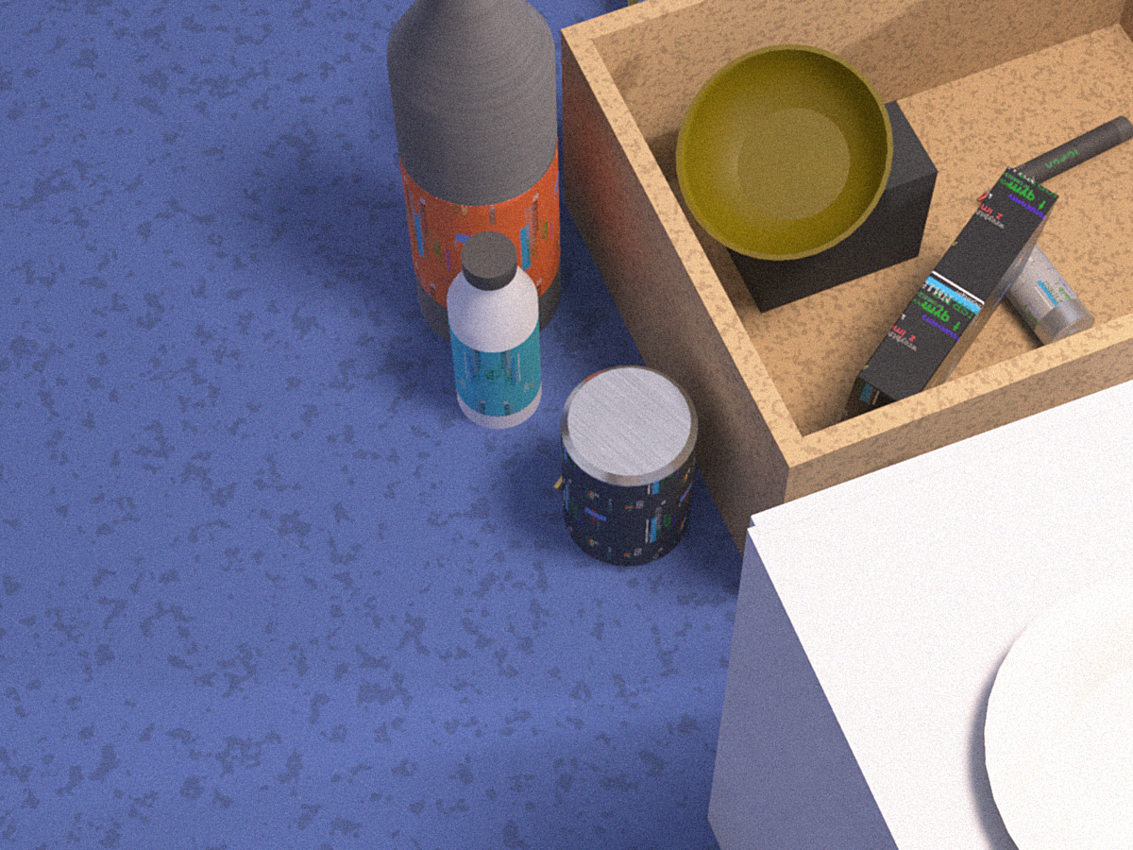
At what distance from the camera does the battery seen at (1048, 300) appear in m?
1.31

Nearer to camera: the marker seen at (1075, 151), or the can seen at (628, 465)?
can

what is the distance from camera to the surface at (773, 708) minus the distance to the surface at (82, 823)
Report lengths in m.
-0.25

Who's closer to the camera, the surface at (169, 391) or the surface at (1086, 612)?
surface at (1086, 612)

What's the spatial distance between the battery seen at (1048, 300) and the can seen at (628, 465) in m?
0.30

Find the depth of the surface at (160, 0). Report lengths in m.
1.47

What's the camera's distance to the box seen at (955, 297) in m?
1.21

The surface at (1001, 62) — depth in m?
1.43

